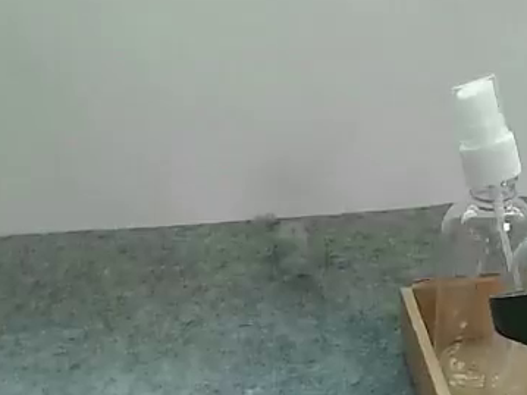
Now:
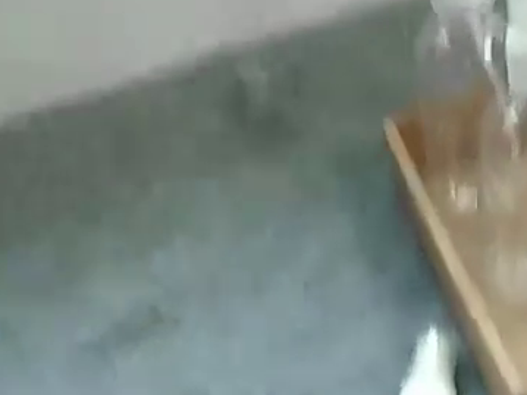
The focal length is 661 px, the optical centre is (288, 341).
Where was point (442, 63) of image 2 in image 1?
[465, 236]
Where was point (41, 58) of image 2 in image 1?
[110, 195]
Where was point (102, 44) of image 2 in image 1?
[166, 196]
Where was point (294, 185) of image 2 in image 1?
[309, 335]
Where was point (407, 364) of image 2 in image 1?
out of view
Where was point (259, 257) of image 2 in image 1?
[261, 387]
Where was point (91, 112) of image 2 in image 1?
[139, 248]
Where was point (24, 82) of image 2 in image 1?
[88, 212]
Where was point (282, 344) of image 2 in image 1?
out of view
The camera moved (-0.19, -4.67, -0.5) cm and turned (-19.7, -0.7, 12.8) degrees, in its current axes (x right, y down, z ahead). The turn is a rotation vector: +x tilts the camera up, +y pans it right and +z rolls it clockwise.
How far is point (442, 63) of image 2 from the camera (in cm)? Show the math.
Same point in image 1: (465, 236)
Lens distortion: small
With the camera's turn undone = (465, 236) rotated by (19.7, 0.7, -12.8) degrees = (439, -66)
Disparity in y = -66 - 63 = -129 px
Pixels from centre = -66 - 341 = -407 px
Depth = (focal length * move down - pixels from centre * move ahead) / disparity = (661 * (-4.67) - (-407) * (-0.5)) / (-129) = (-3086.87 - 203.5) / (-129) = -3290.37 / (-129) = 25.5 cm
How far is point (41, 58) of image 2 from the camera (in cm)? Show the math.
Same point in image 1: (110, 195)
Lens distortion: small
With the camera's turn undone = (110, 195) rotated by (19.7, 0.7, -12.8) degrees = (35, -19)
Disparity in y = -19 - 58 = -77 px
Pixels from centre = -19 - 341 = -360 px
Depth = (focal length * move down - pixels from centre * move ahead) / disparity = (661 * (-4.67) - (-360) * (-0.5)) / (-77) = (-3086.87 - 180) / (-77) = -3266.87 / (-77) = 42.4 cm
